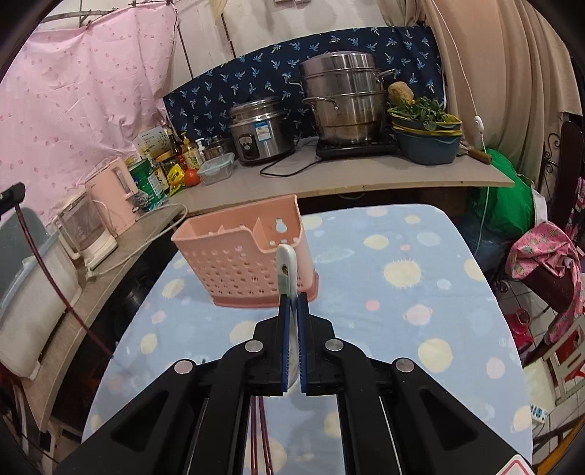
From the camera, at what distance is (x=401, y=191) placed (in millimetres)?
537

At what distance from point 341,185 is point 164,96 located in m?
1.17

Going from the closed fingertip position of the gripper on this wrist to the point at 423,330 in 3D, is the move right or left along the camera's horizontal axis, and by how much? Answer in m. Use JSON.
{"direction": "right", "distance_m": 0.162}

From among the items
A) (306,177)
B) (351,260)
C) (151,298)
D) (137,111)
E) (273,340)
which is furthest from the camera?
(137,111)

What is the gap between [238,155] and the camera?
855 mm

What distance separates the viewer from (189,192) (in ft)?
2.72

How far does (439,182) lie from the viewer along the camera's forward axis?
478 millimetres

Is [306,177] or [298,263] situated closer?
[298,263]

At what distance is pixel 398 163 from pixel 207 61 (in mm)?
1134

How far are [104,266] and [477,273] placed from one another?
0.86 meters

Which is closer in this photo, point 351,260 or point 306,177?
point 351,260

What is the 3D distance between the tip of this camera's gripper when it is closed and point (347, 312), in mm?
191

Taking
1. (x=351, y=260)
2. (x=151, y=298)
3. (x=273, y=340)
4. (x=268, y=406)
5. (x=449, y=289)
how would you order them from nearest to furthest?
(x=273, y=340) < (x=268, y=406) < (x=449, y=289) < (x=351, y=260) < (x=151, y=298)

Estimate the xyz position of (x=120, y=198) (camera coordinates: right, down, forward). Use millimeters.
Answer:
(-605, -163, 609)

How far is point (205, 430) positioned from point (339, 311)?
0.28 m

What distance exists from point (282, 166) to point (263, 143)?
13.0cm

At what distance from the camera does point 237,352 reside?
2.76 inches

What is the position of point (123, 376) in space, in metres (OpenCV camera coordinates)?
(-0.310, 0.237, 0.269)

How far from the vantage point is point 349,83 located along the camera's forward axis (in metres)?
0.54

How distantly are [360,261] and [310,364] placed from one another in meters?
0.32

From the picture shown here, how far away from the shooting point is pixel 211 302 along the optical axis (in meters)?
0.38

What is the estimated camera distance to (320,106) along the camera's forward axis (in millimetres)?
620

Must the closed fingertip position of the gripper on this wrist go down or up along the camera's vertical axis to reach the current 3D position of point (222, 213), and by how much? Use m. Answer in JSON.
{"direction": "up", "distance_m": 0.085}

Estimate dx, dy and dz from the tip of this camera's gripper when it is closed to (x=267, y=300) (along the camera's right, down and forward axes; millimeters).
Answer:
(-42, 48, 209)

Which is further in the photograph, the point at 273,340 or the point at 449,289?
the point at 449,289

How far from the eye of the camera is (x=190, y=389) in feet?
0.17

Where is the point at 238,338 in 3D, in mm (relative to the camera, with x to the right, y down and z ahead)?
(-82, 137, 306)
